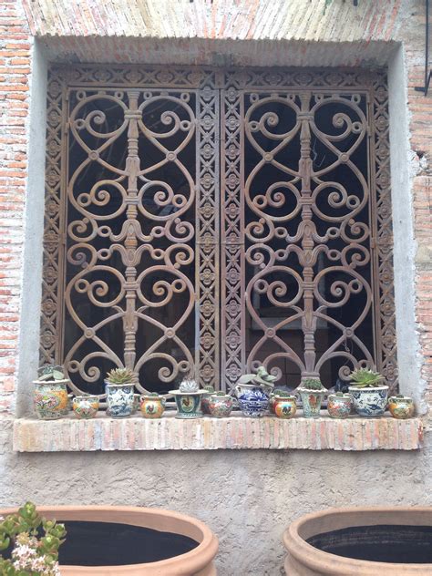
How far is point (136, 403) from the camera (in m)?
3.615
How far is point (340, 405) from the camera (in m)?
3.428
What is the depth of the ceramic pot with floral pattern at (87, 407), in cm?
337.5
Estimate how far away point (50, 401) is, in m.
3.357
